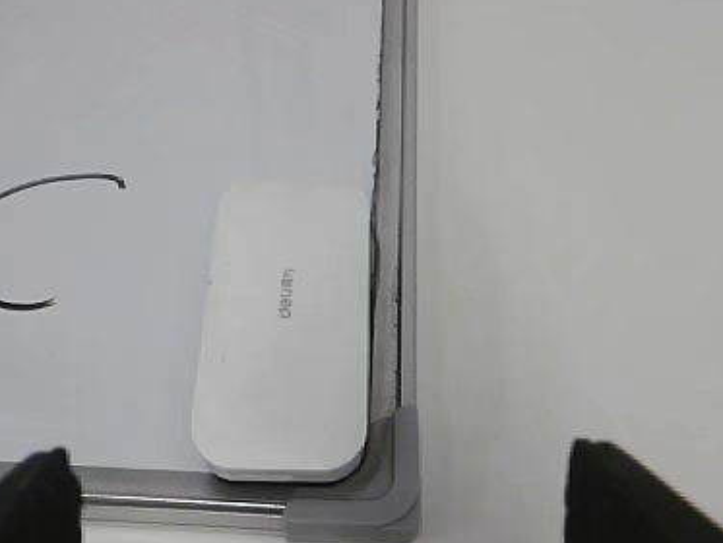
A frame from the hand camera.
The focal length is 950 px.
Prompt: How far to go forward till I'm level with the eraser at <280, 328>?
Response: 225 mm

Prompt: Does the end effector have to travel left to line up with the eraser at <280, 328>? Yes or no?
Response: yes

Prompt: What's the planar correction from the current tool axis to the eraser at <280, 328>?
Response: 11 mm left / 81 mm down

